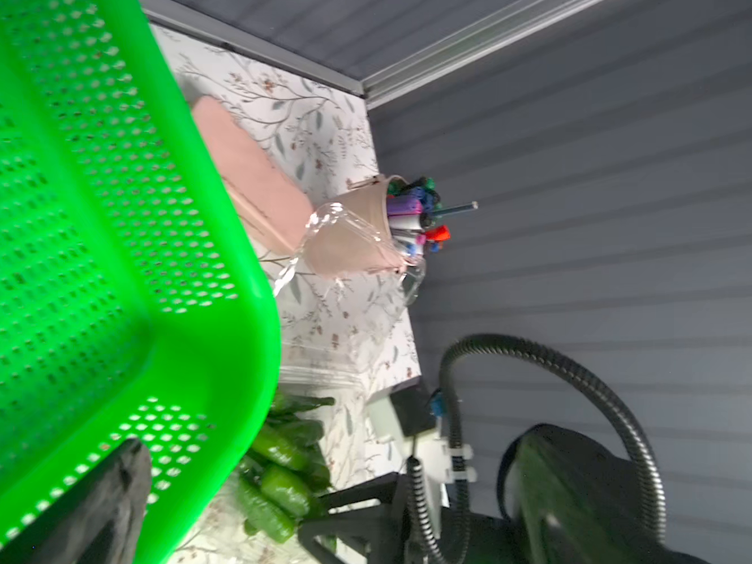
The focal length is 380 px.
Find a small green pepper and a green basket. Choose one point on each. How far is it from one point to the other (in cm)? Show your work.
Small green pepper: pixel (260, 511), depth ≈ 32.2 cm
Green basket: pixel (30, 307), depth ≈ 22.6 cm
Offset in the image plane ≈ 21.4 cm
Depth offset = 32.2 - 22.6 = 9.6 cm
Straight-line distance = √(offset in the image plane² + depth offset²) = √(21.4² + 9.6²) = 23.5 cm
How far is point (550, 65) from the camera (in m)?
0.544
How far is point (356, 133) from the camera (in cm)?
59.7
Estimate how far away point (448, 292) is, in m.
0.664
